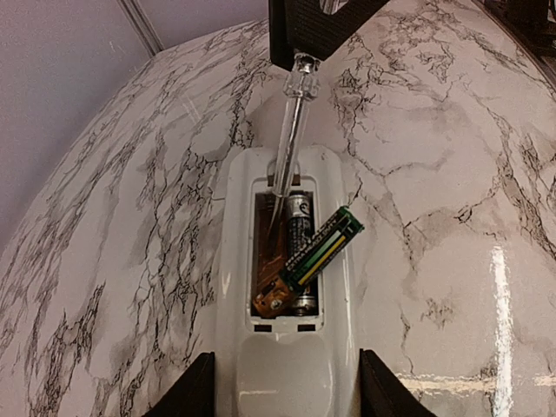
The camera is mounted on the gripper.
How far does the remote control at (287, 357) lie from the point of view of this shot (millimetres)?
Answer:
81 millimetres.
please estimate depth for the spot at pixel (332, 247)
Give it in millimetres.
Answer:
87 millimetres.
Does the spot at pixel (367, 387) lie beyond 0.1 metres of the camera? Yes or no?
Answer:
No.
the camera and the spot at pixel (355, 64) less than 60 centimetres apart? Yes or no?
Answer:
Yes.
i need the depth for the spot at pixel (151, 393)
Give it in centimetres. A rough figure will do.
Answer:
14 centimetres.
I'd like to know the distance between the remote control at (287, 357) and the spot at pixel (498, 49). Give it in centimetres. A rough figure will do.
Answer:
37 centimetres.
